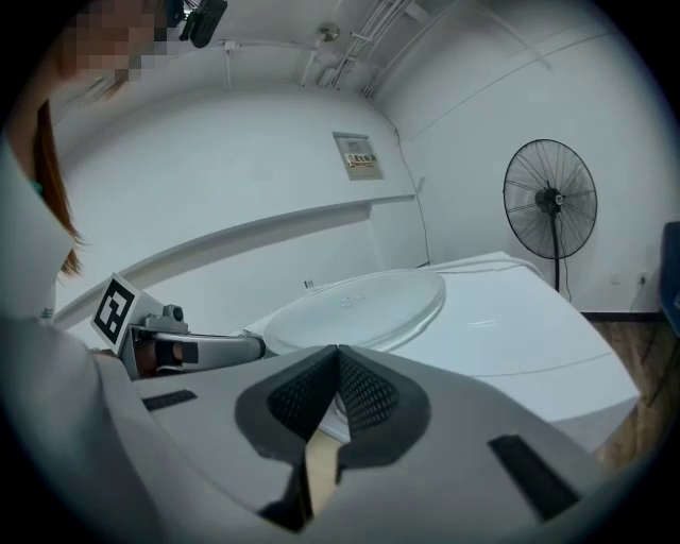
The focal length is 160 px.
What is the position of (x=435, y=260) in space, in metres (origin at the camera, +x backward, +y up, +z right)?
(-1.695, 0.068, 1.090)

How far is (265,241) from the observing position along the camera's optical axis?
1121mm

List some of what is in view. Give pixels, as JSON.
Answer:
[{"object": "plate", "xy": [356, 303]}]

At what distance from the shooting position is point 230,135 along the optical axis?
882mm

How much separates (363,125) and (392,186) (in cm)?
78.5

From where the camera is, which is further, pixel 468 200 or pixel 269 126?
pixel 468 200

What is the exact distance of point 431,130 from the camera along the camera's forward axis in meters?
1.214

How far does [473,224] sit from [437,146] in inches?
34.24

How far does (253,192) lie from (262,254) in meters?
0.443

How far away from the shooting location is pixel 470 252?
132.8cm

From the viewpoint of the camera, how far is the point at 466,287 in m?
0.156

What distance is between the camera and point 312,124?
3.872ft

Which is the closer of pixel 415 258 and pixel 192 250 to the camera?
pixel 192 250

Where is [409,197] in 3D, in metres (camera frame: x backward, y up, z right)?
(-1.635, 0.781, 0.773)

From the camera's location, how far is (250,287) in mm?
1058

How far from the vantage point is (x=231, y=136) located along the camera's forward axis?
2.908 feet

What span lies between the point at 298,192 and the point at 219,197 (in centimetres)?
55.2
